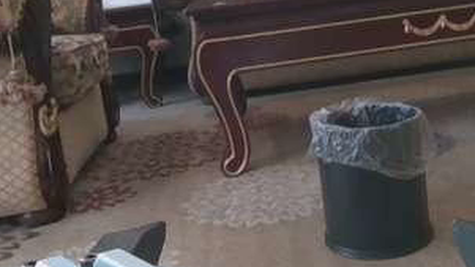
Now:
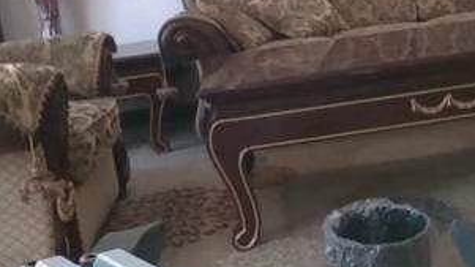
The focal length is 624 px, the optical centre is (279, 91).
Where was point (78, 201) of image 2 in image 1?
[62, 123]
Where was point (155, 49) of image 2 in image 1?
[147, 1]
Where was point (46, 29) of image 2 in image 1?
out of view
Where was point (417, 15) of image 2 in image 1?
out of view
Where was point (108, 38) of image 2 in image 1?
out of view
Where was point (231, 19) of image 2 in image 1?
out of view
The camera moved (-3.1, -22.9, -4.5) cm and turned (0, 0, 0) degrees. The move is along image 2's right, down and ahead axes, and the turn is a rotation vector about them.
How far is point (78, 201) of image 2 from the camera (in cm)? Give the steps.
In image 1: (62, 123)
Lens distortion: small
Without the rotation = (62, 123) rotated by (0, 0, 0) degrees = (62, 123)
Shift in y = 123 - 201 = -78 px
Pixels from centre = 123 - 91 = 32 px
Depth = (focal length · move down - pixels from centre · move ahead) / shift = (624 · (-22.9) - 32 · (-4.5)) / (-78) = (-14289.6 - (-144)) / (-78) = -14145.6 / (-78) = 181.4 cm
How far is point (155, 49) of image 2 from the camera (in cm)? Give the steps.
In image 1: (147, 1)
Lens distortion: small
Without the rotation = (147, 1) rotated by (0, 0, 0) degrees = (147, 1)
Shift in y = 1 - 49 = -48 px
Pixels from centre = 1 - 91 = -90 px
Depth = (focal length · move down - pixels from centre · move ahead) / shift = (624 · (-22.9) - (-90) · (-4.5)) / (-48) = (-14289.6 - 405) / (-48) = -14694.6 / (-48) = 306.1 cm
